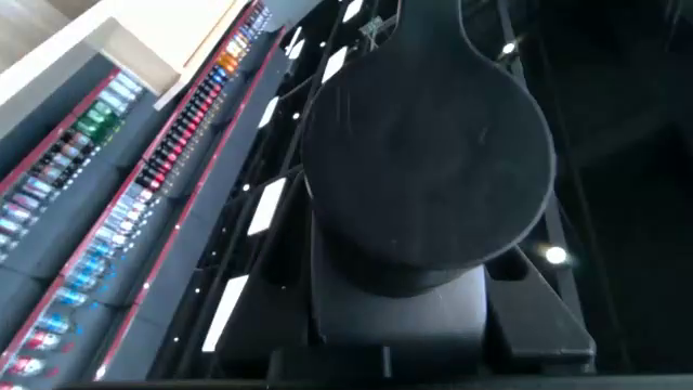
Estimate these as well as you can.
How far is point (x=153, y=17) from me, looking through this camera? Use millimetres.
Close to 850 mm.
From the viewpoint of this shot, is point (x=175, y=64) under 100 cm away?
yep
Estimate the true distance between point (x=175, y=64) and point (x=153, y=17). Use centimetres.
Approximately 13.5 cm.
